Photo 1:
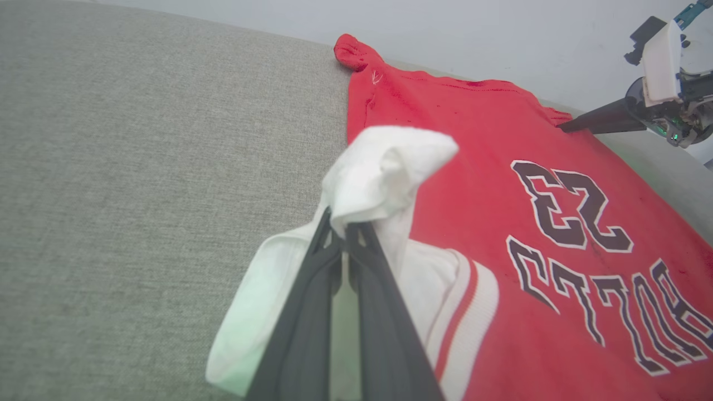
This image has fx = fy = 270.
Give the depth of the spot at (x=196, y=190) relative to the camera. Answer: about 147 mm
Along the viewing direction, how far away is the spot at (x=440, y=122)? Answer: about 244 mm
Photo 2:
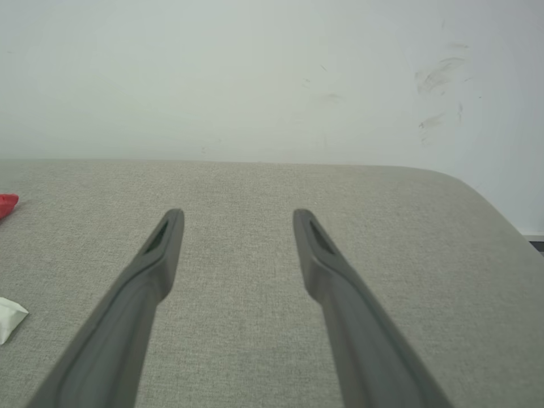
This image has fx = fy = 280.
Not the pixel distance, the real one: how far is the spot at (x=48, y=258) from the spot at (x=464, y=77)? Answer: about 732 mm
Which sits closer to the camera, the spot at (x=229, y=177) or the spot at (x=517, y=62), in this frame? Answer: the spot at (x=229, y=177)
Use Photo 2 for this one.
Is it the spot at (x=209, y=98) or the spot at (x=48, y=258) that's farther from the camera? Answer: the spot at (x=209, y=98)
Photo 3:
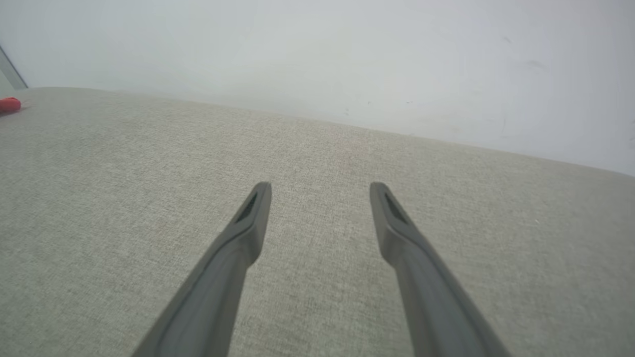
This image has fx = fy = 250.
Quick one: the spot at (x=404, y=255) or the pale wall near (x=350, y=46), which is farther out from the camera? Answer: the pale wall near (x=350, y=46)
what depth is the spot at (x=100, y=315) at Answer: about 137 mm
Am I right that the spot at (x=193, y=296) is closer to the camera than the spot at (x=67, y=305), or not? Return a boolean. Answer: true
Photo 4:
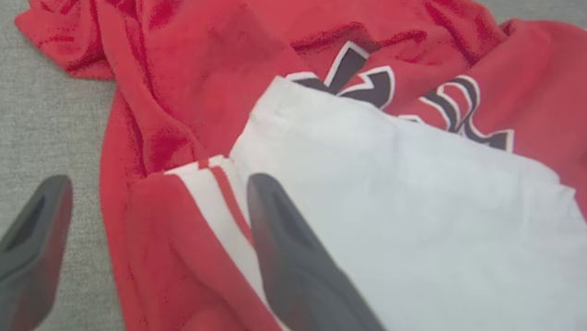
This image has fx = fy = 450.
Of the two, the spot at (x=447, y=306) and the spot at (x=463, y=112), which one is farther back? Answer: the spot at (x=463, y=112)
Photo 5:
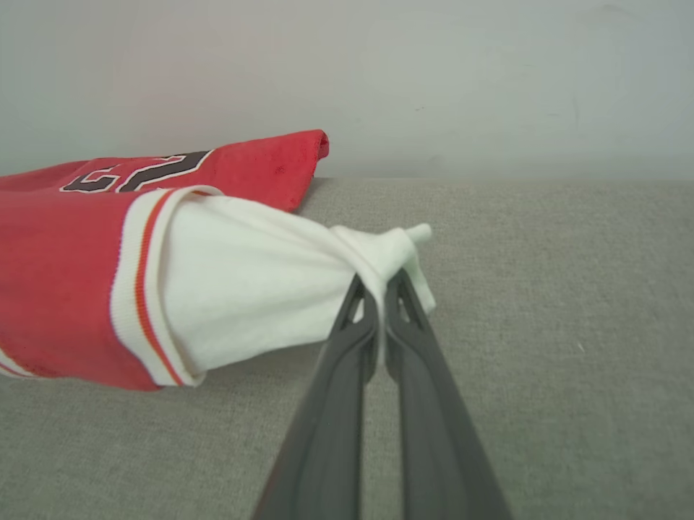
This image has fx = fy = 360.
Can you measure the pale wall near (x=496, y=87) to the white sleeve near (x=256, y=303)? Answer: about 343 mm
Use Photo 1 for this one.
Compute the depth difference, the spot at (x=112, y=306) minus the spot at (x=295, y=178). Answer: about -61 mm
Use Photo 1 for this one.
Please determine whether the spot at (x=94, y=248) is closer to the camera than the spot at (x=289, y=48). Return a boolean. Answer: true
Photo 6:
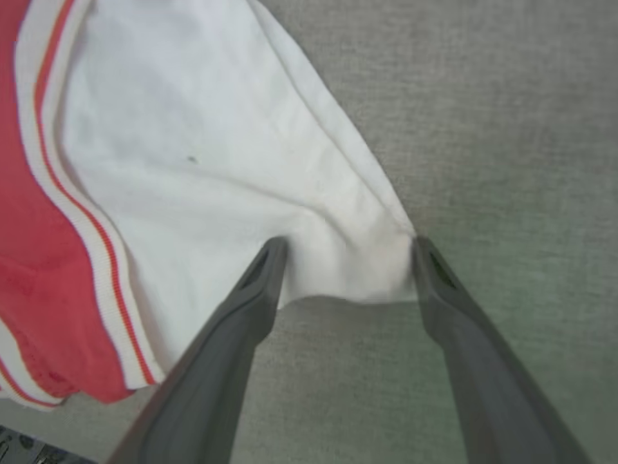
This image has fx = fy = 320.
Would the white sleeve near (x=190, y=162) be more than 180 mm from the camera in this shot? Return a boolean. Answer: false
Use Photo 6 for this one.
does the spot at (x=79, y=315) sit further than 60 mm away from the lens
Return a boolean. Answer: true
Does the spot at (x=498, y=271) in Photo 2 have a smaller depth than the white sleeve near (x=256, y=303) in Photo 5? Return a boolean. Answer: false
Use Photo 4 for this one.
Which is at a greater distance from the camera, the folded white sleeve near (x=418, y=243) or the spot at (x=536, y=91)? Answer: the spot at (x=536, y=91)
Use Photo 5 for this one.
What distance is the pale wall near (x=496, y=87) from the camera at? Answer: about 341 mm
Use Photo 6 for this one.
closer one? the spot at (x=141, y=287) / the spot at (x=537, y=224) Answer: the spot at (x=537, y=224)
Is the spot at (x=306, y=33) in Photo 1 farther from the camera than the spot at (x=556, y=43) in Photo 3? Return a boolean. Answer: true
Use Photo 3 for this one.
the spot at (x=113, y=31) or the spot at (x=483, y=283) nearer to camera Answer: the spot at (x=483, y=283)
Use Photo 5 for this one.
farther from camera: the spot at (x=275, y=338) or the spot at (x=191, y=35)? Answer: the spot at (x=191, y=35)
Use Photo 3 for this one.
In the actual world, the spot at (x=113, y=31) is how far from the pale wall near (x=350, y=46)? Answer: about 506 mm
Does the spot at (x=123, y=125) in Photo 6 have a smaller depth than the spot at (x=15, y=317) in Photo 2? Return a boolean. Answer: true
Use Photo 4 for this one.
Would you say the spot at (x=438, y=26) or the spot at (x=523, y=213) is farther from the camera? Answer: the spot at (x=438, y=26)
